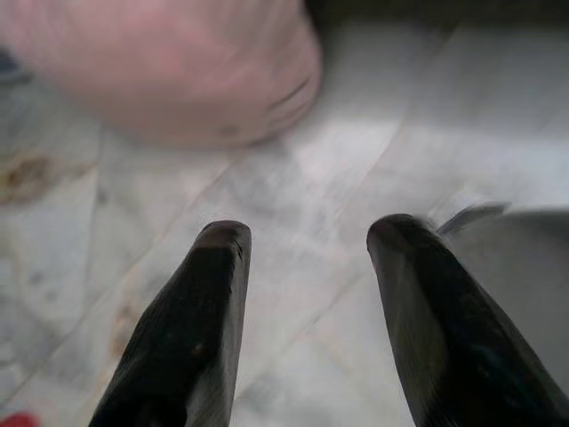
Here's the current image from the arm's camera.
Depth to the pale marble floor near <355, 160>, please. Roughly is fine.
Approx. 0.62 meters.
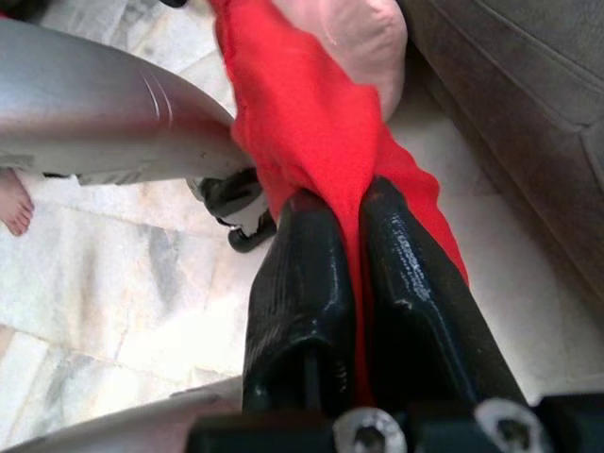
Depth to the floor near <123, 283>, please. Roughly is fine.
Approx. 0.82 meters.
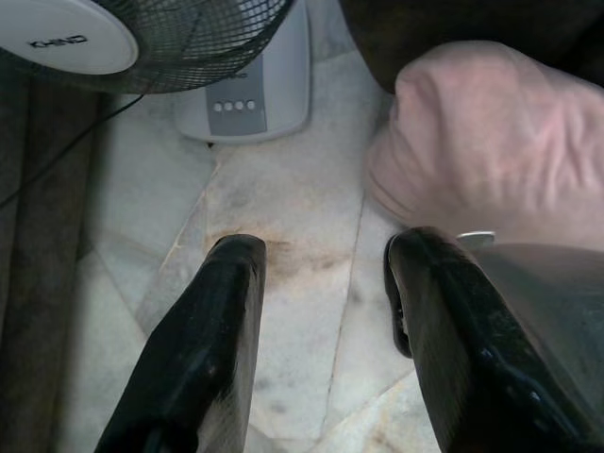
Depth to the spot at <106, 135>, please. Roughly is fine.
Approx. 0.70 meters.
